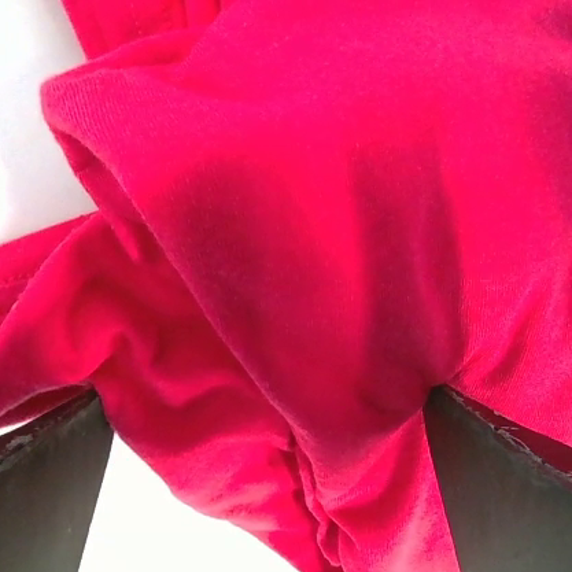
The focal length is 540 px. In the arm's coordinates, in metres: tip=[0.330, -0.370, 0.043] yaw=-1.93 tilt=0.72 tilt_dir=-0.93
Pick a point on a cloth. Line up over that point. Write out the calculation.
Cloth: pixel (358, 199)
Where the gripper would land: (263, 396)
Error right in the picture ≈ 0.012 m
Error up in the picture ≈ 0.055 m
Picture right, in the arm's axes = (cos(yaw), sin(yaw)) = (cos(-1.93), sin(-1.93)) = (-0.352, -0.936)
Picture up, in the arm's axes = (-sin(yaw), cos(yaw)) = (0.936, -0.352)
Move = error right · picture right + error up · picture up = 0.012 · (-0.352, -0.936) + 0.055 · (0.936, -0.352) = (0.047, -0.031) m
Goal = tip + move = (0.330, -0.370) + (0.047, -0.031) = (0.377, -0.401) m
Distance to move = √(0.047² + (-0.031)²) = 0.056 m
Lined up already (within 0.02 m)? 0.056 ≥ 0.02, so no
